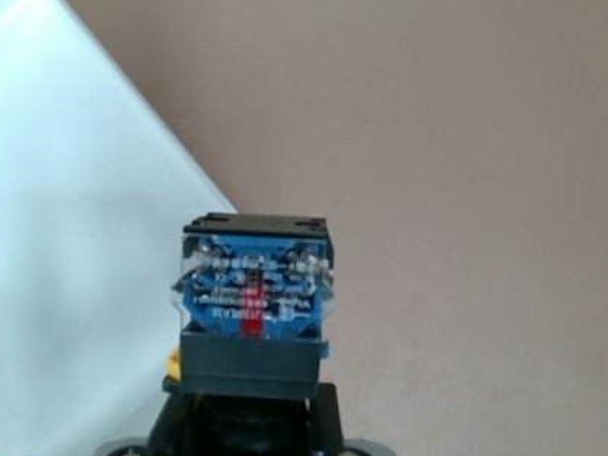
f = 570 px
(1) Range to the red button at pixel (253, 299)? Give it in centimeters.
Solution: It's 13.0 centimeters away.
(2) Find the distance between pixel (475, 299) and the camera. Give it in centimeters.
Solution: Approximately 46.9 centimeters.
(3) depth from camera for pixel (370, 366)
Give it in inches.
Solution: 18.2 inches from the camera.
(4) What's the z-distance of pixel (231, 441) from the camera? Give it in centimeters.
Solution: Somewhere near 13.5 centimeters.
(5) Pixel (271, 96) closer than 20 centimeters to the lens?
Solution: No.
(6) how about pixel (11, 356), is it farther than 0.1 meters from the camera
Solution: Yes.
